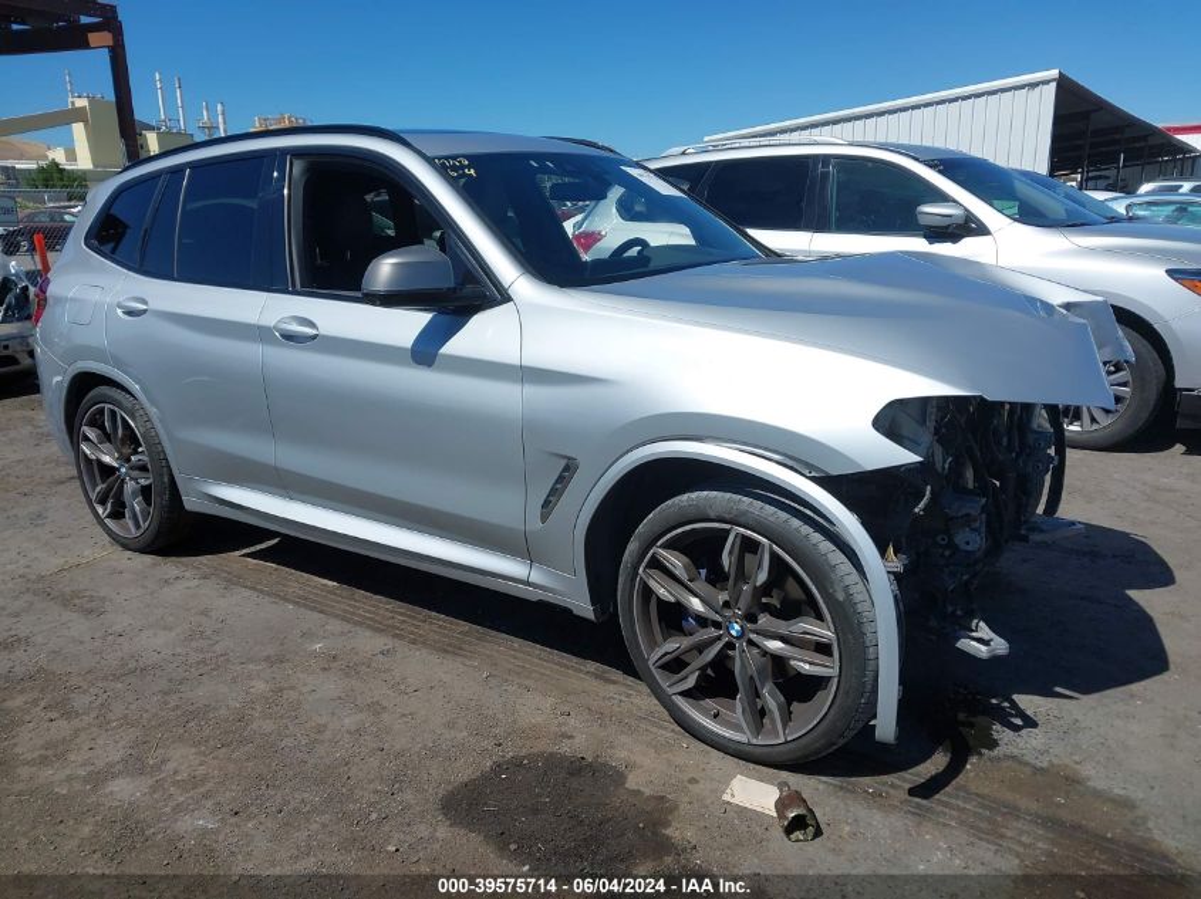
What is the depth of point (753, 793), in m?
2.709
